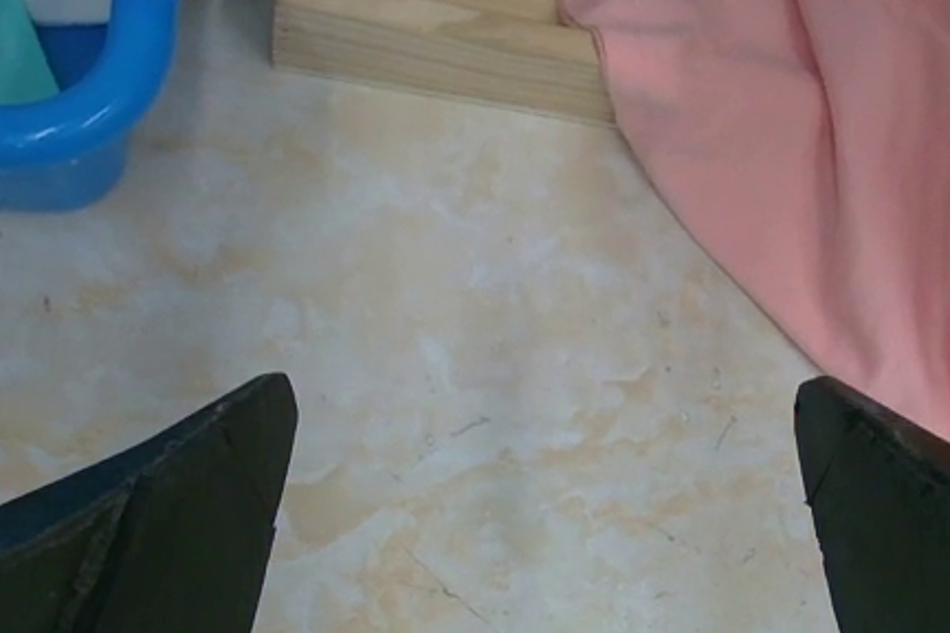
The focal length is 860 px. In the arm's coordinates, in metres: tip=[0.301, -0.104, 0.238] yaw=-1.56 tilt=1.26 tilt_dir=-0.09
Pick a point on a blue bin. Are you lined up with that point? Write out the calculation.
Blue bin: pixel (49, 154)
Where the gripper would land, going straight down: (399, 528)
Error right in the image ≈ -0.117 m
Error up in the image ≈ 0.084 m
Image right, in the arm's axes = (cos(yaw), sin(yaw)) = (cos(-1.56), sin(-1.56)) = (0.011, -1.000)
Image up, in the arm's axes = (-sin(yaw), cos(yaw)) = (1.000, 0.011)
Move = error right × image right + error up × image up = -0.117 × (0.011, -1.000) + 0.084 × (1.000, 0.011) = (0.083, 0.118) m
Goal = tip + move = (0.301, -0.104) + (0.083, 0.118) = (0.384, 0.014) m
Distance to move = √(0.083² + 0.118²) = 0.144 m
Lined up (within 0.02 m)? 0.144 ≥ 0.02, so no
